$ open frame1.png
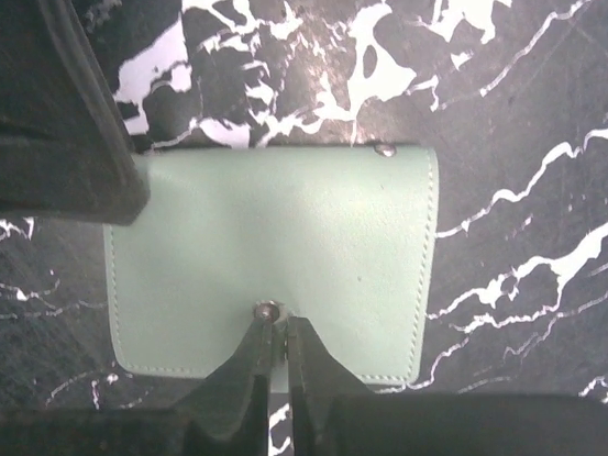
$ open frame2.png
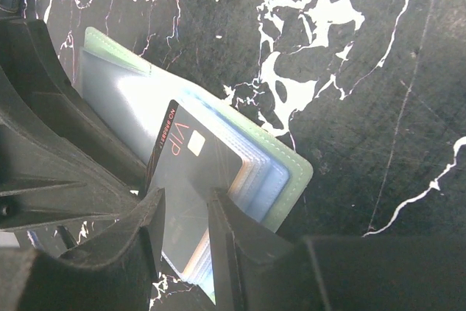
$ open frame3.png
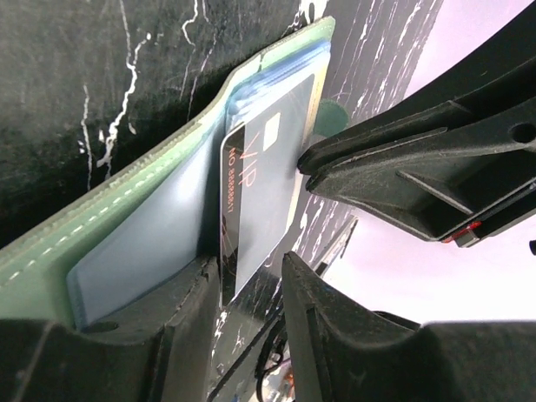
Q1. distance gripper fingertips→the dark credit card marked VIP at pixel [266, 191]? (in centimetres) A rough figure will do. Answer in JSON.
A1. {"value_cm": 3}

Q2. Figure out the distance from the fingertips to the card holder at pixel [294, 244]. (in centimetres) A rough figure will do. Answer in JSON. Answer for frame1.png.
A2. {"value_cm": 3}

